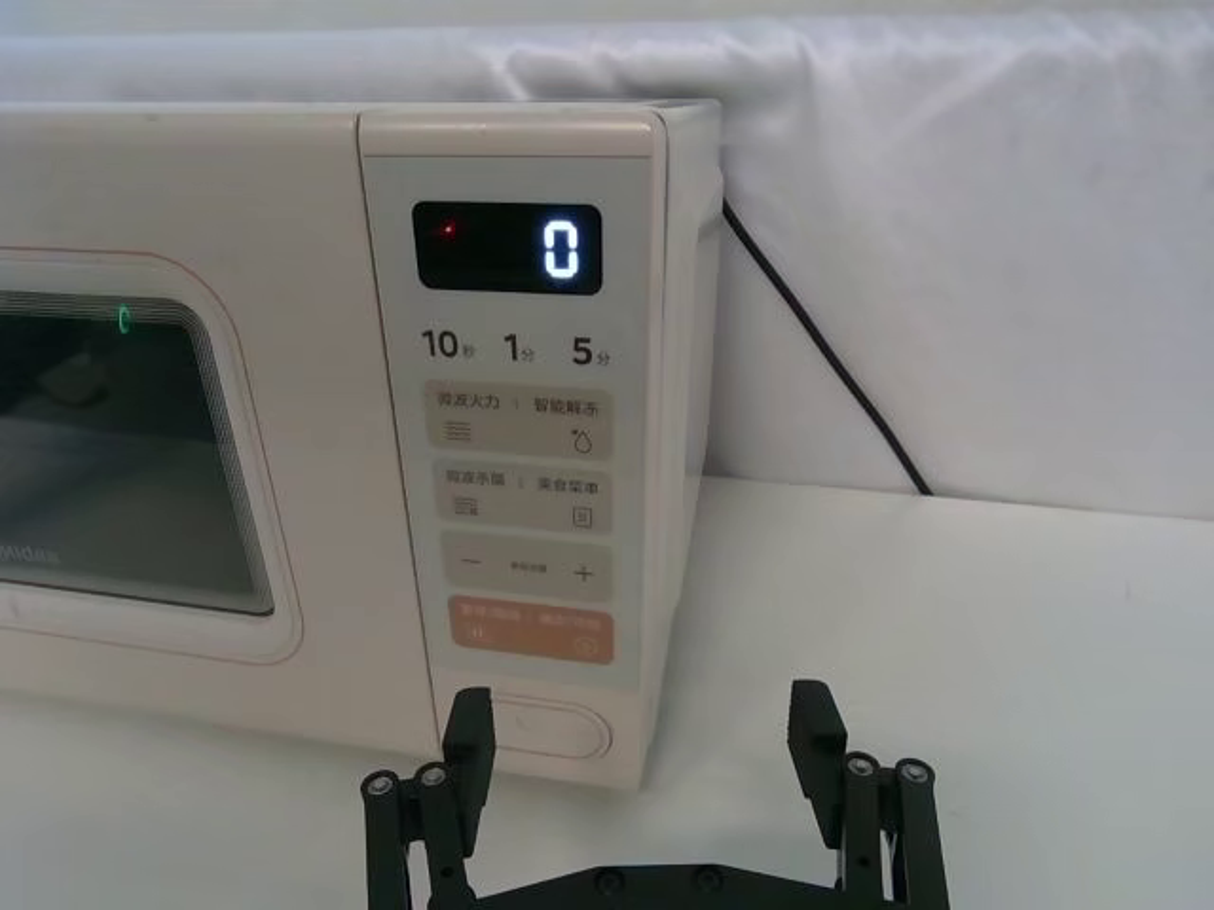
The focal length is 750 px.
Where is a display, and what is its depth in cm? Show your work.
Location: (524, 247)
Edge pixels: (417, 244), (601, 250)
Span in pixels = √((601 − 417)² + (250 − 244)²) = 184 px
Actual span ≈ 5.1 cm
Distance = focal length × actual span / span in pixels = 750 × 5.1 / 184 = 20.8 cm
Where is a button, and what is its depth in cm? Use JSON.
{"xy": [528, 725], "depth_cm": 28.1}
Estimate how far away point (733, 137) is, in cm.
44.6
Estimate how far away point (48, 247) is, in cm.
22.8
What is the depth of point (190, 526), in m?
0.276
